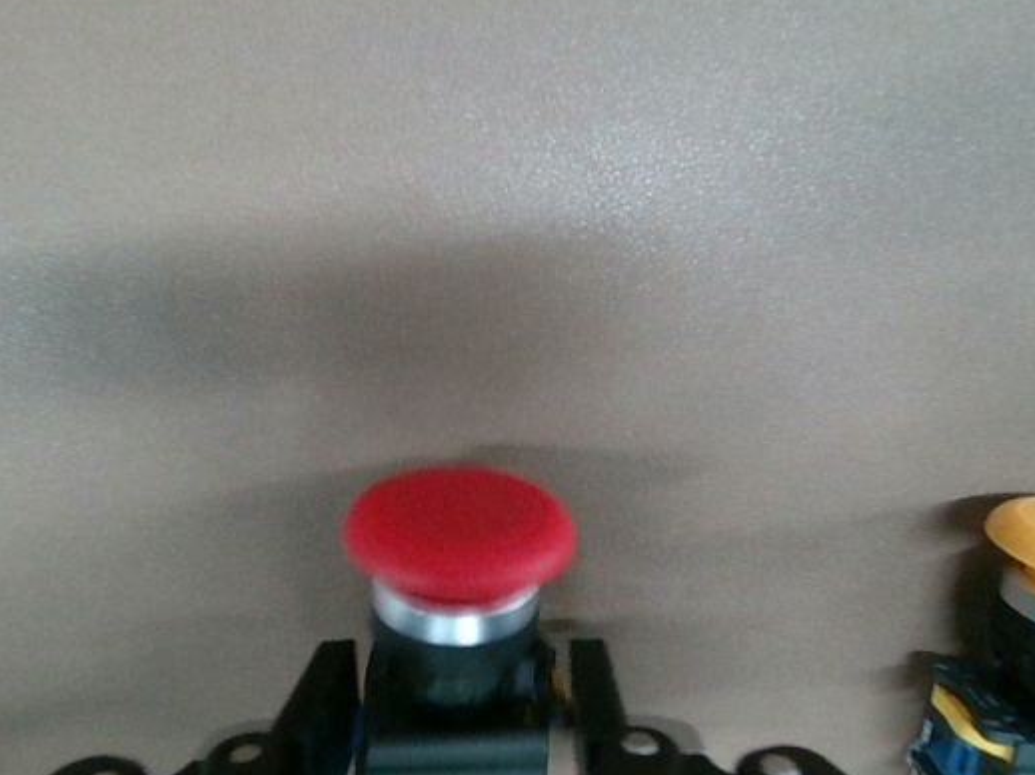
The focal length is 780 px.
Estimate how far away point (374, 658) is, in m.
0.136
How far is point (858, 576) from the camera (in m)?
0.159
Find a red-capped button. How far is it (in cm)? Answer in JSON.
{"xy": [452, 534], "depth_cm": 12.3}
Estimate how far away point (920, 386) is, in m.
0.151
